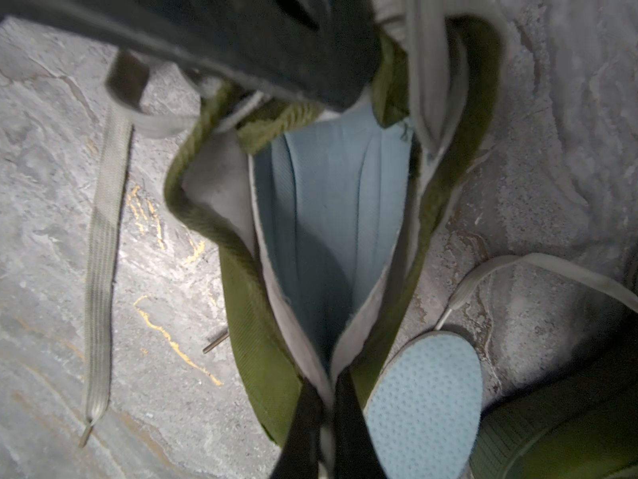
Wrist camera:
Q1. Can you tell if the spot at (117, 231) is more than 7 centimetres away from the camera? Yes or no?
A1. Yes.

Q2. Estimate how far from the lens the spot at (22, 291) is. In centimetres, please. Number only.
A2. 15.0

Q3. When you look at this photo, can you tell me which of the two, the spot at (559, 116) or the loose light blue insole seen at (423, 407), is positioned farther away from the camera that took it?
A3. loose light blue insole seen at (423, 407)

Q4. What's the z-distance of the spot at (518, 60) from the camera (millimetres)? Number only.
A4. 147

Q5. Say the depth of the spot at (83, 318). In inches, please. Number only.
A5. 6.1

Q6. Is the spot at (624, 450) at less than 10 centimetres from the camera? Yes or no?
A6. No.

